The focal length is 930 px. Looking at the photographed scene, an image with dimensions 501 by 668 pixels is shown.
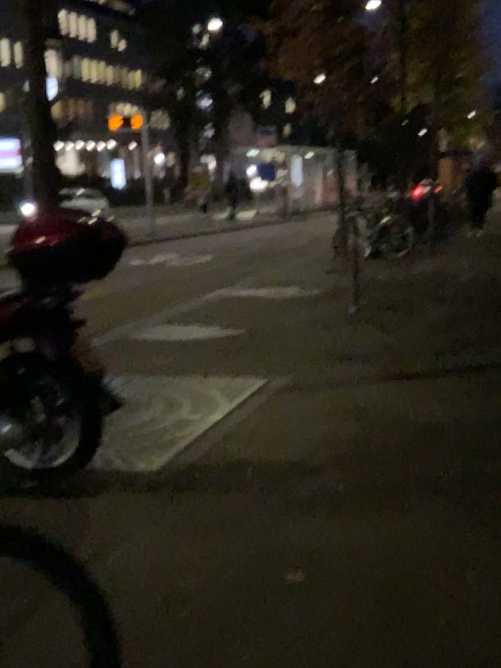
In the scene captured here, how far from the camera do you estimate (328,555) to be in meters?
3.29

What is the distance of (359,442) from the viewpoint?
4684mm

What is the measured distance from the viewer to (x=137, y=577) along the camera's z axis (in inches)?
126

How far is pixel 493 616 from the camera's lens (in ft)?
9.01

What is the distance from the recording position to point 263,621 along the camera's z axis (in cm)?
282

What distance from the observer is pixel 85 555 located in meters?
3.46

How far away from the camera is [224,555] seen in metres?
3.35
